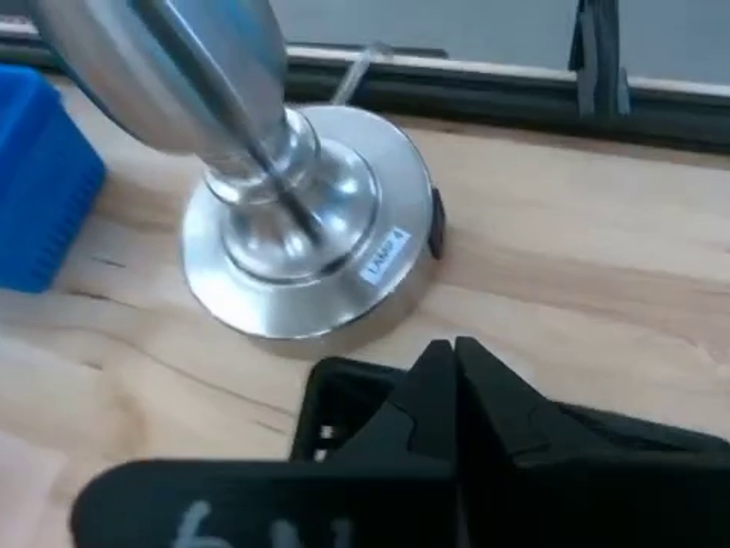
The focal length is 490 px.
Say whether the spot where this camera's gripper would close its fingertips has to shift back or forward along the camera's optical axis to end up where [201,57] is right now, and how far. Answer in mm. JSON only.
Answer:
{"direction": "forward", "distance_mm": 30}

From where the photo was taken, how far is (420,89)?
26.7 cm

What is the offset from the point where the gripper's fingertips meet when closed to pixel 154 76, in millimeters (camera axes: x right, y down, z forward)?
(-75, -73, 28)

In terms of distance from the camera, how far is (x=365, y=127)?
0.776 feet

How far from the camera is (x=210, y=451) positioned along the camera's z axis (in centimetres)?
23.6

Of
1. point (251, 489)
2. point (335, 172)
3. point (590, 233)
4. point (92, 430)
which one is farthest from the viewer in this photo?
point (92, 430)

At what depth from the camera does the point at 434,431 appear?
6.5 centimetres

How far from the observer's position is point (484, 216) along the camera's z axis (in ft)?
0.81

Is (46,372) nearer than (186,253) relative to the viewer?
No

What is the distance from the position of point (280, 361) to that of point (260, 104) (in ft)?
0.42

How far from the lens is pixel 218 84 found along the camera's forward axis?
0.15m

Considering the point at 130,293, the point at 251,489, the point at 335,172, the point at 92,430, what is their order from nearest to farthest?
the point at 251,489 < the point at 335,172 < the point at 92,430 < the point at 130,293

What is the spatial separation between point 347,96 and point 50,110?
0.16m

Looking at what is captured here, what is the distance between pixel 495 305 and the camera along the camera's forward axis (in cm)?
22.9

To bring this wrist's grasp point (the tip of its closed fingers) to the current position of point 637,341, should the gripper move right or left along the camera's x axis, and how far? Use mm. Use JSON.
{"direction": "right", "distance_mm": 101}

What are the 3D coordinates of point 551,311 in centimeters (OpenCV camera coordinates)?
(8.6, 1.7, 22.1)

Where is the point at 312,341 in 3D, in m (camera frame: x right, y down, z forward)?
(-0.024, 0.031, 0.229)

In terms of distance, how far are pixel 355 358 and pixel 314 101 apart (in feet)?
0.51

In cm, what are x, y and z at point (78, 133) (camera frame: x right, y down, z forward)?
(-16.4, -8.1, 29.5)

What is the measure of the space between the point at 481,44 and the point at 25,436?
32.6 cm

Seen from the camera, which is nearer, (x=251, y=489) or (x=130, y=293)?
(x=251, y=489)

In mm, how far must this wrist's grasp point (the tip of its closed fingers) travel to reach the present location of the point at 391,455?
52

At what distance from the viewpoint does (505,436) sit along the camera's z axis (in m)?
0.06

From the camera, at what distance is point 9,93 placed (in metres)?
0.28

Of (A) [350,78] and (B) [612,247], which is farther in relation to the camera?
(A) [350,78]

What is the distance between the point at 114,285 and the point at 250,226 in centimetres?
11.6

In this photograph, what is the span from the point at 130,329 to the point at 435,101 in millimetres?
205
